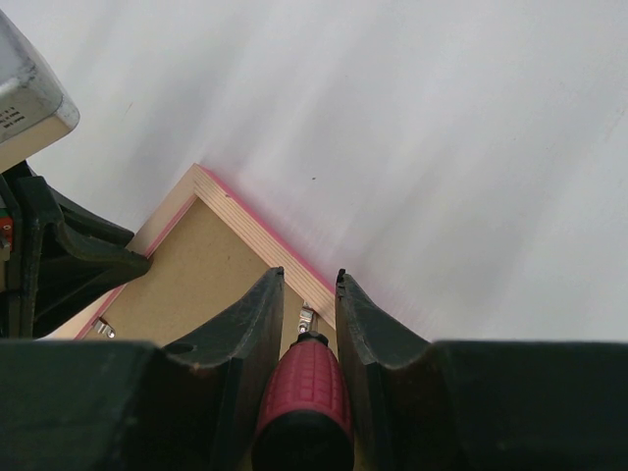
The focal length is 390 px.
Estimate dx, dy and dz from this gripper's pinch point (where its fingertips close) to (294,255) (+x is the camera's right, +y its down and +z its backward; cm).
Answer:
(-1.0, -0.5, -8.4)

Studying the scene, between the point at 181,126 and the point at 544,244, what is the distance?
24.5 cm

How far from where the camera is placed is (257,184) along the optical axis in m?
0.254

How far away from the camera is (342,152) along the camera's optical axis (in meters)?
0.242

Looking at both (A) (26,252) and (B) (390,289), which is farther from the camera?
(B) (390,289)

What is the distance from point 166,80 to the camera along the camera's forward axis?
27.8cm

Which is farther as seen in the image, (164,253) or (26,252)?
(164,253)

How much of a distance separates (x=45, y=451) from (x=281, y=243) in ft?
0.680

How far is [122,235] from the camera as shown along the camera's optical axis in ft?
0.798

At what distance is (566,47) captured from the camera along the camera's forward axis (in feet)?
0.709

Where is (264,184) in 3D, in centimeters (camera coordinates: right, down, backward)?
(-3.4, -3.3, -25.3)

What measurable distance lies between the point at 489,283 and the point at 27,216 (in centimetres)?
22.1

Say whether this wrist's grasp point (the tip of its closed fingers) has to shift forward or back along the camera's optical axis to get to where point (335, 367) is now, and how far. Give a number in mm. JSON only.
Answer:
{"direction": "back", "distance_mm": 45}

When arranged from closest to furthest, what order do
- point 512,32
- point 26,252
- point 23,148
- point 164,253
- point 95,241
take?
1. point 23,148
2. point 26,252
3. point 95,241
4. point 512,32
5. point 164,253

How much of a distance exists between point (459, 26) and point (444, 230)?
124 millimetres

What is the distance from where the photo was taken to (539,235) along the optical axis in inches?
8.34

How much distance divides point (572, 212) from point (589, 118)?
5.3 centimetres

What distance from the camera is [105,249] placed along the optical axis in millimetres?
204

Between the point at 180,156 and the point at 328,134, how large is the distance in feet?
0.351

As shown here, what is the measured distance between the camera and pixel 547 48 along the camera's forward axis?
219 millimetres

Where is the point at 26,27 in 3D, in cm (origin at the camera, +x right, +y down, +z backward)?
(-23.8, -17.0, -31.4)

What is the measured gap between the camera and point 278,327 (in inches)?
5.28

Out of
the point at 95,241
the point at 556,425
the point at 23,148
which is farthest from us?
the point at 95,241

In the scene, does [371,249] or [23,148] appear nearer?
[23,148]

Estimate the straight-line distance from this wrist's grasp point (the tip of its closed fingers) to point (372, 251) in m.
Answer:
0.092

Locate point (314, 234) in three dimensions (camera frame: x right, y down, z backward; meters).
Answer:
(-0.001, -0.001, -0.243)

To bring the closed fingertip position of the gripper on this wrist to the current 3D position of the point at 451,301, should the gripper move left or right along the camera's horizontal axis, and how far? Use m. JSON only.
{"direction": "right", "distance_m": 0.081}
